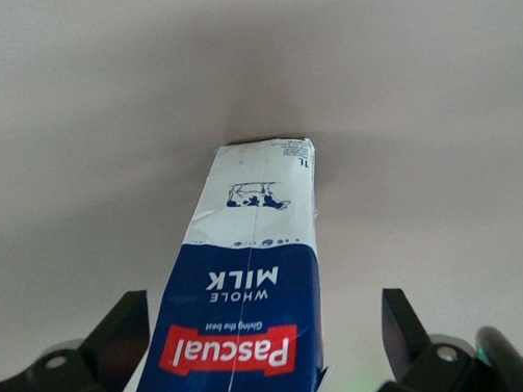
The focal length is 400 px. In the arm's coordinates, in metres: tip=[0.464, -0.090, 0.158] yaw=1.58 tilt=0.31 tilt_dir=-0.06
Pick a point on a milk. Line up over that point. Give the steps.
Milk: pixel (253, 262)
Spot straight below the gripper: (278, 156)
Error right in the picture ≈ -0.006 m
Error up in the picture ≈ 0.005 m (measured parallel to the ground, though from here the point appears below the landing spot)
Picture right, in the arm's axes = (cos(yaw), sin(yaw)) = (cos(1.58), sin(1.58)) = (-0.009, 1.000)
Picture up, in the arm's axes = (-sin(yaw), cos(yaw)) = (-1.000, -0.009)
Move = error right × picture right + error up × picture up = -0.006 × (-0.009, 1.000) + 0.005 × (-1.000, -0.009) = (-0.005, -0.006) m
Target = tip + move = (0.464, -0.090) + (-0.005, -0.006) = (0.459, -0.096) m
Distance to move = √((-0.005)² + (-0.006)²) = 0.008 m
Lined up already (within 0.02 m)? 0.008 < 0.02, so yes
